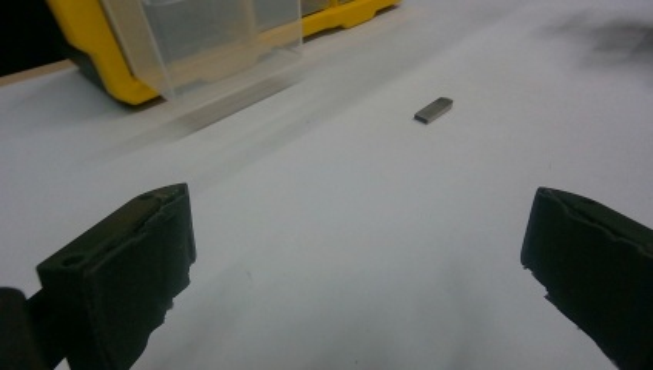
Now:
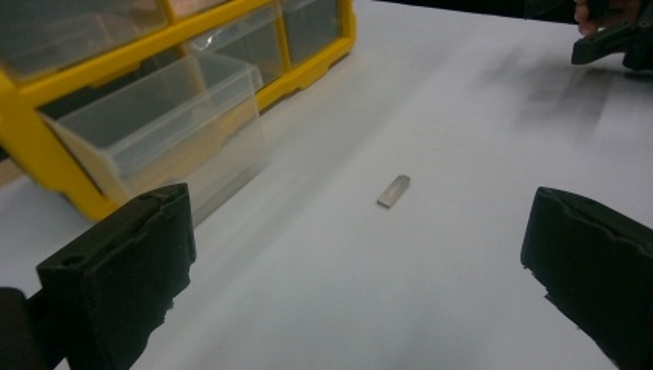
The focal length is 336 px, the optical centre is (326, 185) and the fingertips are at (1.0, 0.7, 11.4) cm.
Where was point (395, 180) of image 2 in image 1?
[436, 101]
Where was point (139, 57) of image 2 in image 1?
out of view
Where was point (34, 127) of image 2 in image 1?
out of view
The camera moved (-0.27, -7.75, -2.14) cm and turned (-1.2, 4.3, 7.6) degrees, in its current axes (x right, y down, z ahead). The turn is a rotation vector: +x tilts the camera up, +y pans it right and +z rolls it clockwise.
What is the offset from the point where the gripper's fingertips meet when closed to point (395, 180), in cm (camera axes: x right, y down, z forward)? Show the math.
Match in image 1: (436, 101)
Lens distortion: small
With the camera's turn undone = (436, 101) rotated by (1.2, -4.3, -7.6) degrees = (397, 83)
Shift in y = 83 - 180 = -97 px
Pixels from centre = 83 - 185 = -102 px
Depth = (focal length * move down - pixels from centre * move ahead) / shift = (336 * (-7.75) - (-102) * (-2.14)) / (-97) = (-2604 - 218.28) / (-97) = -2822.28 / (-97) = 29.1 cm
Right of the camera = (x - centre x) * depth / focal length = (395 - 326) * 29.1 / 336 = 6.0 cm
Down from the camera = (y - centre y) * depth / focal length = (180 - 185) * 29.1 / 336 = -0.4 cm
Offset = (right, down, depth) - fingertips = (6.0, -0.4, 29.1) - (1.0, 0.7, 11.4) = (5.0, -1.1, 17.7) cm
If I closed now, would that point be between the fingertips? no
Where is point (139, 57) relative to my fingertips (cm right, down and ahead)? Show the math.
Match in image 1: out of view, so can't triangulate
Estimated depth: about 25.1 cm
Right of the camera: about -14.2 cm
Down from the camera: about -9.6 cm
Offset = (right, down, depth) - fingertips = (-14.2, -9.6, 25.1) - (1.0, 0.7, 11.4) = (-15.2, -10.3, 13.7) cm
If I closed now, would that point be between the fingertips? no
